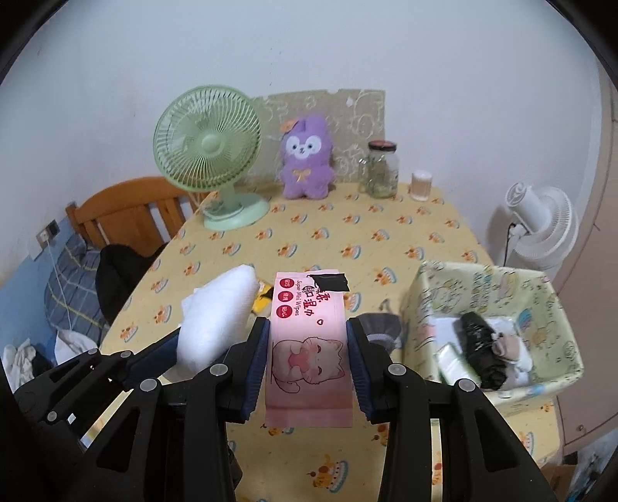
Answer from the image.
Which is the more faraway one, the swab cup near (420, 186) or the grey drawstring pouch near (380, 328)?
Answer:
the swab cup
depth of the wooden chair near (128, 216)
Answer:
77.8 centimetres
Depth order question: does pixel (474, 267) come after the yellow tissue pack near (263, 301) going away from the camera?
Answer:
nope
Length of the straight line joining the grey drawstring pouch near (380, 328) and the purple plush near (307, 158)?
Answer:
44.6 centimetres
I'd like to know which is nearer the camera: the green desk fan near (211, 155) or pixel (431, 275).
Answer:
pixel (431, 275)
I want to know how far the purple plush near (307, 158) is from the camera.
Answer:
54.2 centimetres
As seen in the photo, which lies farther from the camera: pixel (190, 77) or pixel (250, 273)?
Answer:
pixel (190, 77)
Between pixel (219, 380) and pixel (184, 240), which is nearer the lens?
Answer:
pixel (219, 380)
